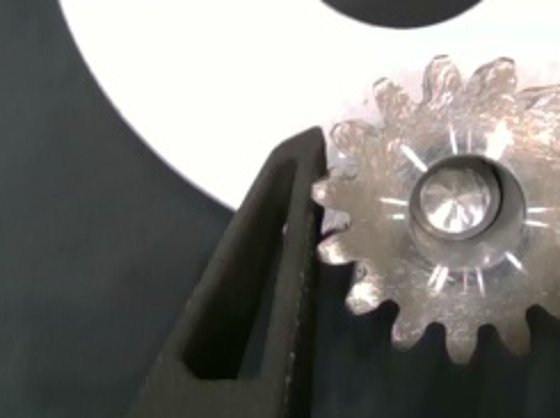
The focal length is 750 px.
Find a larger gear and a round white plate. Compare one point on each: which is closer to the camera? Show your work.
Larger gear: at (456, 195), depth ≈ 10.5 cm
Round white plate: at (232, 62), depth ≈ 14.5 cm
Comparison: 10.5 < 14.5
Closer to the camera: larger gear
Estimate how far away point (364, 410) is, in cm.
15.8
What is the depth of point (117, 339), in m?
0.161
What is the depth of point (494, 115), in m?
0.100
